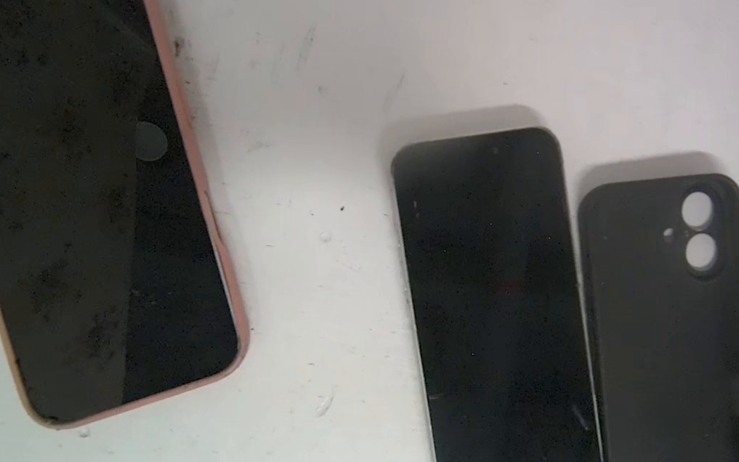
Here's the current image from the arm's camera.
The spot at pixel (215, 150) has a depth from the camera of 19.7cm.
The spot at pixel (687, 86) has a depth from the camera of 20.6cm.
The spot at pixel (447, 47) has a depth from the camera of 20.1cm.
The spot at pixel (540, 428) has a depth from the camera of 19.1cm.
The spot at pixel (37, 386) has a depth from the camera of 18.2cm.
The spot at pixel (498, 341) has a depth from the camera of 19.1cm.
